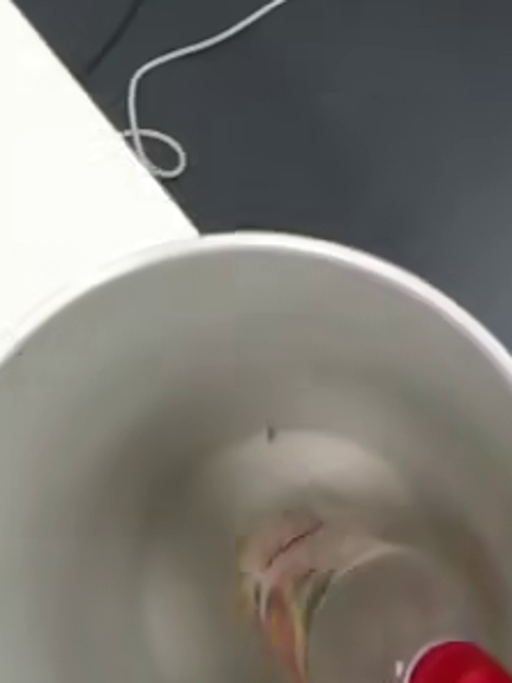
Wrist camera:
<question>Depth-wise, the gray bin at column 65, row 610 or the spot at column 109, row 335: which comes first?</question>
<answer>the spot at column 109, row 335</answer>
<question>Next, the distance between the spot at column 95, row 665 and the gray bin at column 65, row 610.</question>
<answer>approx. 3.1 cm</answer>
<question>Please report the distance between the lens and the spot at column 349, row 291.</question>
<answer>approx. 31.2 cm</answer>
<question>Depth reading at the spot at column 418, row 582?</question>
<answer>approx. 34.9 cm</answer>
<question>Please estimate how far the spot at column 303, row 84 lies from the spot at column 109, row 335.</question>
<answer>approx. 114.8 cm</answer>
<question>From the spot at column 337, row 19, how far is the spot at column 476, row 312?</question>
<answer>approx. 53.9 cm</answer>
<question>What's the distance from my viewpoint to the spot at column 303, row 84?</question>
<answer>approx. 139.8 cm</answer>
